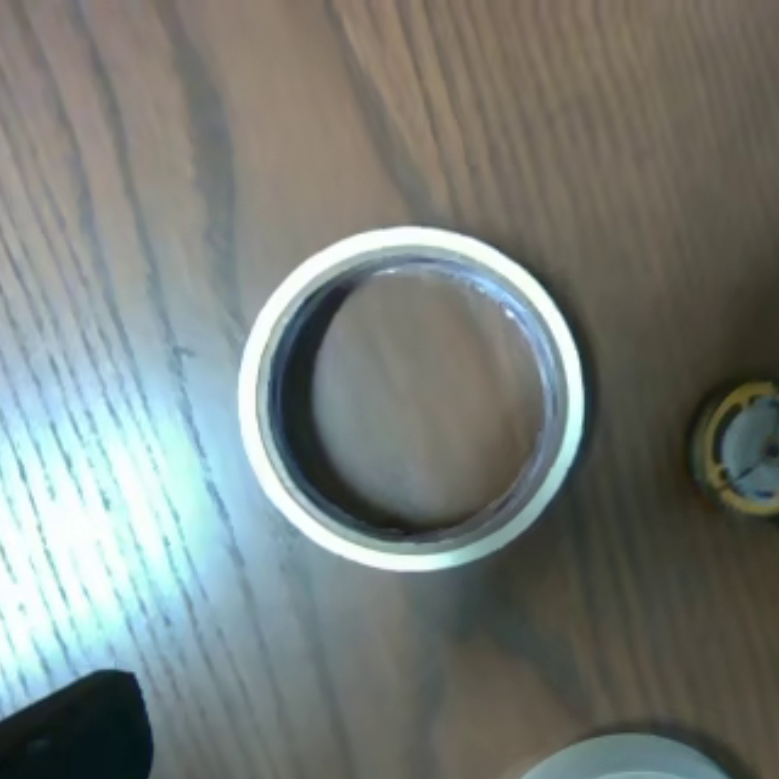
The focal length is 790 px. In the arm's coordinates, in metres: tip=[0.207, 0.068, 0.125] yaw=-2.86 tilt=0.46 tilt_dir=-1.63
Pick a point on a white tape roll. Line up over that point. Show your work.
White tape roll: at (604, 763)
Where the gripper would land: (429, 555)
Error right in the image ~ 0.053 m
Error up in the image ~ -0.067 m
Image right, in the arm's axes = (cos(yaw), sin(yaw)) = (cos(-2.86), sin(-2.86)) = (-0.961, -0.278)
Image up, in the arm's axes = (-sin(yaw), cos(yaw)) = (0.278, -0.961)
Move = error right * image right + error up * image up = 0.053 * (-0.961, -0.278) + (-0.067) * (0.278, -0.961) = (-0.070, 0.050) m
New position = tip + move = (0.207, 0.068) + (-0.070, 0.050) = (0.137, 0.118) m
Length of the move = sqrt((-0.070)**2 + 0.050**2) = 0.086 m
Lined up already (within 0.02 m)? 0.086 >= 0.02, so no
